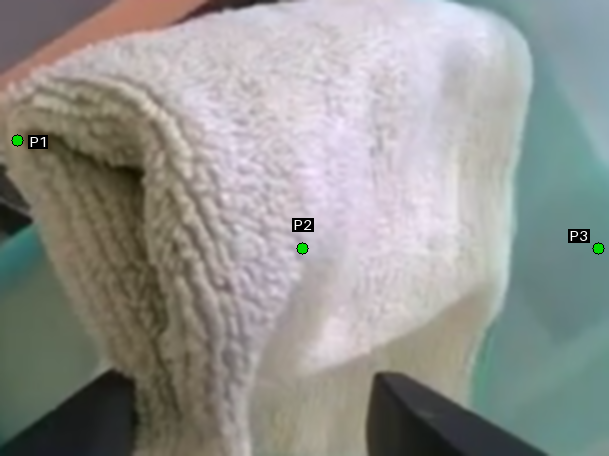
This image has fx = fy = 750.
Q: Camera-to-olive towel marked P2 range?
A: 4.6 in
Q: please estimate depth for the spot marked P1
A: 4.2 in
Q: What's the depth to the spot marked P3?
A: 11.3 in
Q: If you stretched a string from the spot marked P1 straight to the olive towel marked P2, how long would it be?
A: 1.8 in
